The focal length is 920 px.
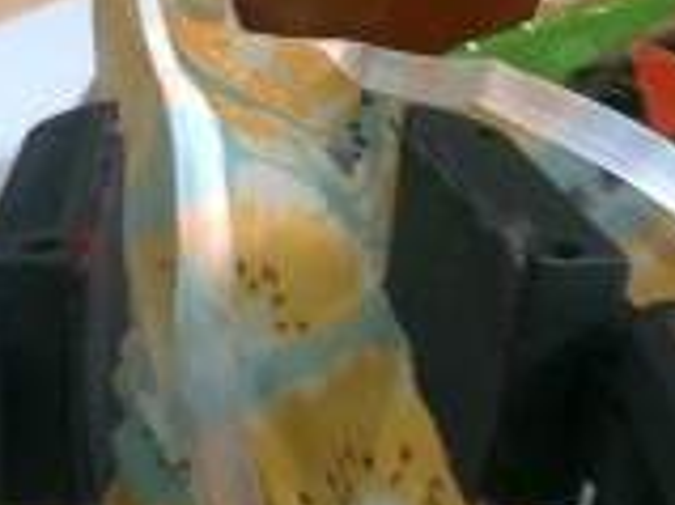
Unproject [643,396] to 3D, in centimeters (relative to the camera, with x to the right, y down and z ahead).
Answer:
(2.1, 1.0, 7.2)

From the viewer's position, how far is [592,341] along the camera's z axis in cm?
8.1

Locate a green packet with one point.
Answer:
(634, 19)

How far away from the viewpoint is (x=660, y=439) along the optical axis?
6.9cm

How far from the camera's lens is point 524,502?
0.285 ft

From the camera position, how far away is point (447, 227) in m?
0.09

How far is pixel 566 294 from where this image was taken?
78 mm

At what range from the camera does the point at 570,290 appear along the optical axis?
0.08m

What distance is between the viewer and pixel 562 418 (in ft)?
0.27

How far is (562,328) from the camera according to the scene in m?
0.08
